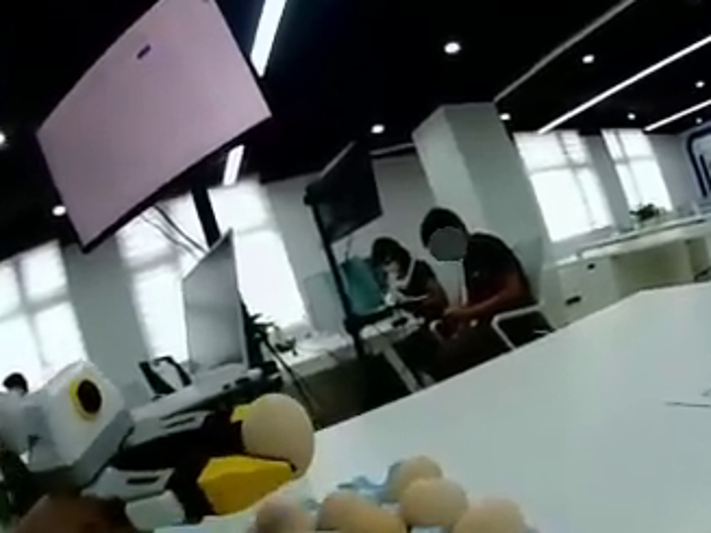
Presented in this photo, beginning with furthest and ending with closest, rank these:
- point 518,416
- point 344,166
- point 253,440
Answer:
point 344,166
point 518,416
point 253,440

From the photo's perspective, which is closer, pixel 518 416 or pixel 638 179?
pixel 518 416

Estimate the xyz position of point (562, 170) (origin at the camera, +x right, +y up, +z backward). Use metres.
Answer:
(2.683, 1.334, -5.514)

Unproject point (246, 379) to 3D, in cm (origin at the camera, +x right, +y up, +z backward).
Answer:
(-17.0, -17.5, -68.8)

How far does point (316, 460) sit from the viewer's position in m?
0.55

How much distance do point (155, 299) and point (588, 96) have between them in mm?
5527

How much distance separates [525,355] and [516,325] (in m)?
1.41

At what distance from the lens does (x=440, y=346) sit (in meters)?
2.19

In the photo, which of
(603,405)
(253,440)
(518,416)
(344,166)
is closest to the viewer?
(253,440)

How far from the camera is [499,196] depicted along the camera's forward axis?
4.28 meters

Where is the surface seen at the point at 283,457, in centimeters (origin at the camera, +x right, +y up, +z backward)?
(-3.8, -10.2, -22.9)

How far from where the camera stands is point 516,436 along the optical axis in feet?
1.38

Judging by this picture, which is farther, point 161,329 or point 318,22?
point 161,329

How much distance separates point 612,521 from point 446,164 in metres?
4.46

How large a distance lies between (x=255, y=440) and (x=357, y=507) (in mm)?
76

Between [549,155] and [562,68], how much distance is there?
1479 mm

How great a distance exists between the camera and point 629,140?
18.809 ft

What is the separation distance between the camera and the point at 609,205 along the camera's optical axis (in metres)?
5.52

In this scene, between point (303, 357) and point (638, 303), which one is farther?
point (303, 357)

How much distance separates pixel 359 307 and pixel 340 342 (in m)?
0.56

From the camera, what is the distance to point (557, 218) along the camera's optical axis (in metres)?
5.40

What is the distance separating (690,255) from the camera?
105.47 inches

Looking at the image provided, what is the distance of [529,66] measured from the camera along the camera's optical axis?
4.01m
